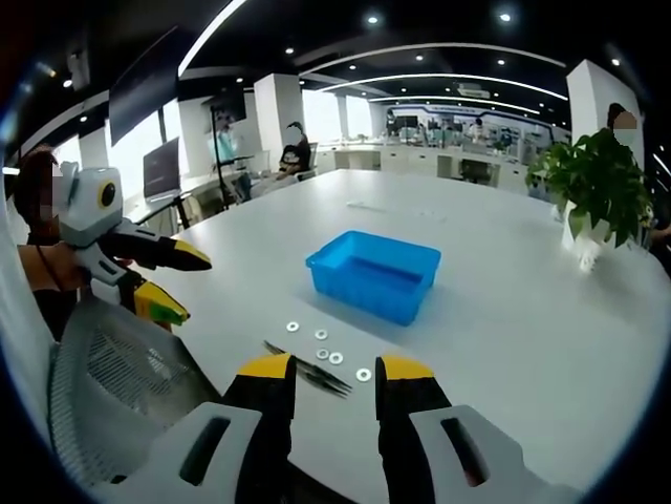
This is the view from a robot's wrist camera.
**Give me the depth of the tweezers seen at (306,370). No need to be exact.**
Around 9 in.

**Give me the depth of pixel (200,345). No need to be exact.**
Around 10 in.

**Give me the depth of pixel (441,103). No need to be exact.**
Around 167 in.

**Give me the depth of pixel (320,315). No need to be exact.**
Around 11 in.

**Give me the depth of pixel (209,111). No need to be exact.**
Around 56 in.

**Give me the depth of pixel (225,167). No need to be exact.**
Around 79 in.

